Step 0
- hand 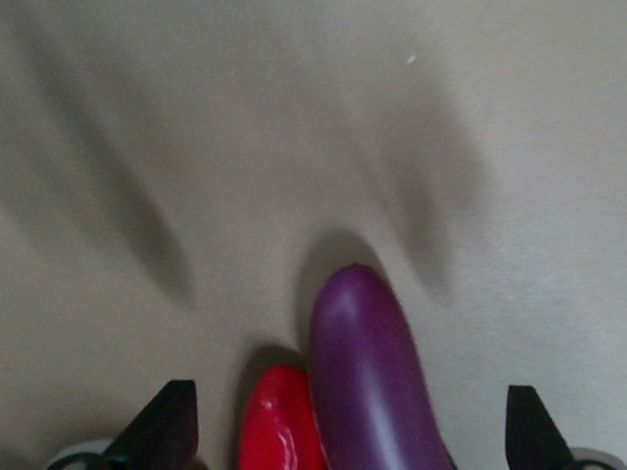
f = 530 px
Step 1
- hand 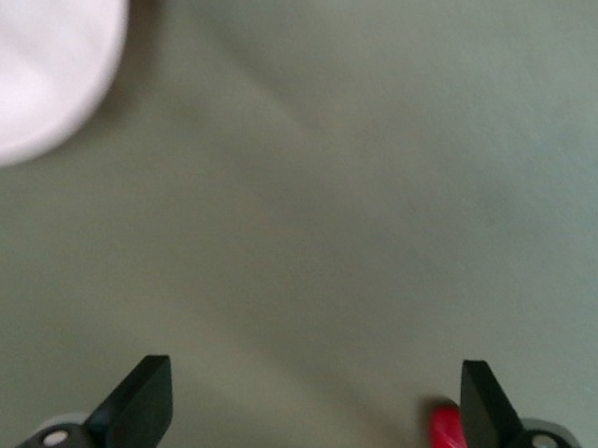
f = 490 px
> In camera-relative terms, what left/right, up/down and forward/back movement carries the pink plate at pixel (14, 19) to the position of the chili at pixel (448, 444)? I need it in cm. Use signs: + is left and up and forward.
(-22.4, -25.1, +11.0)
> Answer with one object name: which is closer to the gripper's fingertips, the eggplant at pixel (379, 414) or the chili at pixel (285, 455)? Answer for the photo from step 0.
eggplant
